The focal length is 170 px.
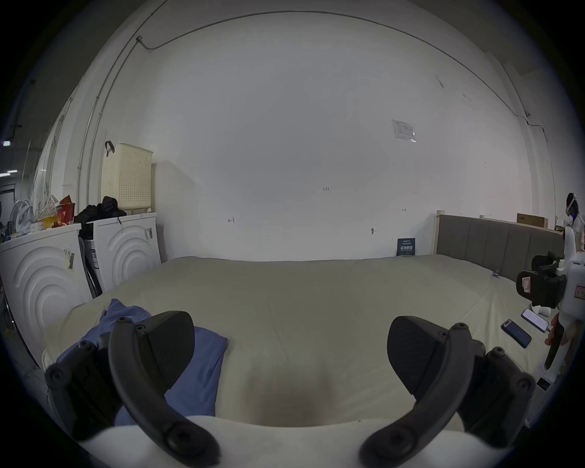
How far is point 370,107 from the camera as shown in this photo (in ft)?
3.268

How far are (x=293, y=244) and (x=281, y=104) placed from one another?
1019 mm

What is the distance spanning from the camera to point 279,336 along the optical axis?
409 millimetres

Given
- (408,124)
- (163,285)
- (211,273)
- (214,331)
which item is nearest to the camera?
(214,331)

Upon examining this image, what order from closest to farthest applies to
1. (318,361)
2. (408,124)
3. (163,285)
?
(318,361), (163,285), (408,124)

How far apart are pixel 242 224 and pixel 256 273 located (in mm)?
415

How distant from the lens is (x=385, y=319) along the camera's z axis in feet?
1.454

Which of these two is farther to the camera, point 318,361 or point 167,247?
point 167,247

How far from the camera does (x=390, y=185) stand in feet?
3.578

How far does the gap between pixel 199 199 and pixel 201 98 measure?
2.877ft

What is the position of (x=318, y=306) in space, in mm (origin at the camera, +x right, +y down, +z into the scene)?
(87, 247, 553)

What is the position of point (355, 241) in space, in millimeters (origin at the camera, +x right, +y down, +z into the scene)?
(433, 47, 1153)

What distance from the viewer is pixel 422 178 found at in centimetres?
107.1

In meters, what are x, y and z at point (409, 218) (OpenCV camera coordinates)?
(0.884, -0.127, 1.122)

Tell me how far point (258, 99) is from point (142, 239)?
4.228 ft

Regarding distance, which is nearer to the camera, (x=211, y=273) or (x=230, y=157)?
(x=211, y=273)

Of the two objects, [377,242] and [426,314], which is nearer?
[426,314]

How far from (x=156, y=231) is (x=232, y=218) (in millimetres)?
621

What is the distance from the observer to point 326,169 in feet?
3.559

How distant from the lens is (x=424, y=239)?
3.751 feet

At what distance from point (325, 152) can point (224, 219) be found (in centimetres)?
83.0

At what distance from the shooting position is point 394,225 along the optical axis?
1133 mm

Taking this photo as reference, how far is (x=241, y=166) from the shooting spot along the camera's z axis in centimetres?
108.8
